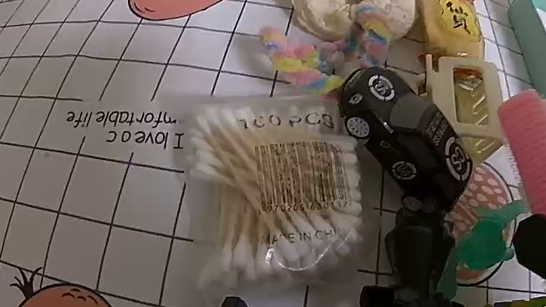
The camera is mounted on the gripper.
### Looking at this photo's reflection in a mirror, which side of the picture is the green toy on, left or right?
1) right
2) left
2) left

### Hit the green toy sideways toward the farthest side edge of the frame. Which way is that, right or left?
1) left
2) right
1) left

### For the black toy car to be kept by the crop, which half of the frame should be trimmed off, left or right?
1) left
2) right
1) left

